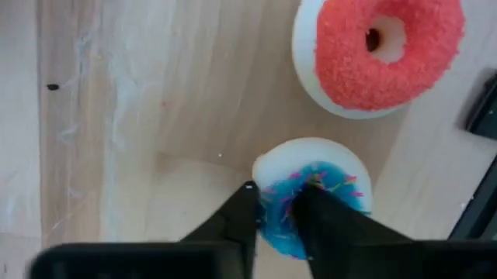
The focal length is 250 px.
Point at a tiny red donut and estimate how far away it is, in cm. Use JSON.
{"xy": [366, 84], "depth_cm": 6.9}
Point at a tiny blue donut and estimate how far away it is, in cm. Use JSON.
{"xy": [321, 173], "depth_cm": 8.4}
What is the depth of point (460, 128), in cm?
9.8
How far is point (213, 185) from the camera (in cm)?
10.2
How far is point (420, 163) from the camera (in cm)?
10.3
